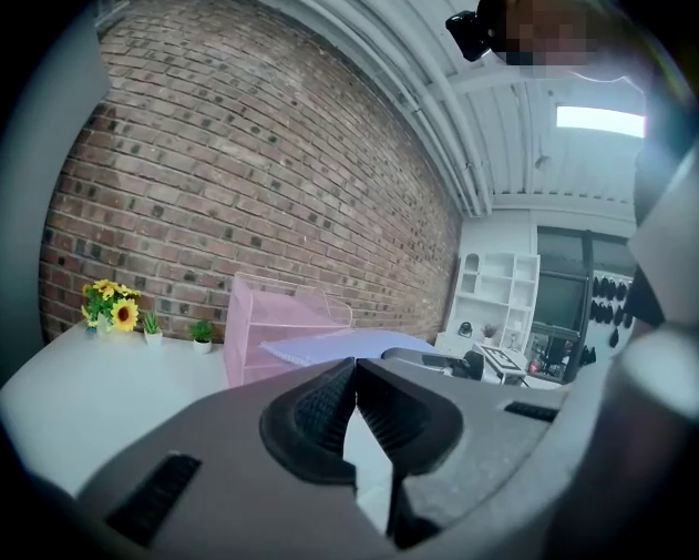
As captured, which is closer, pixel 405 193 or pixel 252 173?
pixel 252 173

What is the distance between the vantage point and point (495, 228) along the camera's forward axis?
1.89 m

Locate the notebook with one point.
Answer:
[338, 347]

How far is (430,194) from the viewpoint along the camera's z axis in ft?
4.63

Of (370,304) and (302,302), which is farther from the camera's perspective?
(370,304)

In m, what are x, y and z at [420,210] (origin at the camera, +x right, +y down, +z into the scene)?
(0.609, -0.600, 1.305)

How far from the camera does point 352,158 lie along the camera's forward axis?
0.77 metres

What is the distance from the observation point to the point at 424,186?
1.32 metres

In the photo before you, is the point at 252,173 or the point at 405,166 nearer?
the point at 252,173

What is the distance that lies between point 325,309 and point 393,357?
297 millimetres

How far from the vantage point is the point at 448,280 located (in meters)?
2.08

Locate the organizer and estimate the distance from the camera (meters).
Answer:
(270, 329), 0.265 meters

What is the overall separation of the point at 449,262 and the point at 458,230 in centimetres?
61.1

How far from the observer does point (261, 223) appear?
0.56 metres

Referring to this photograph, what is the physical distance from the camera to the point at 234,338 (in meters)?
0.32

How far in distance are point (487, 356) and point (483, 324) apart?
7.384ft

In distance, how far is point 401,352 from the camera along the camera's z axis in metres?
0.19

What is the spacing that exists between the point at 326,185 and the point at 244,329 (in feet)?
2.29

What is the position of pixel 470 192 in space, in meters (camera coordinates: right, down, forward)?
(1.459, -1.057, 1.612)
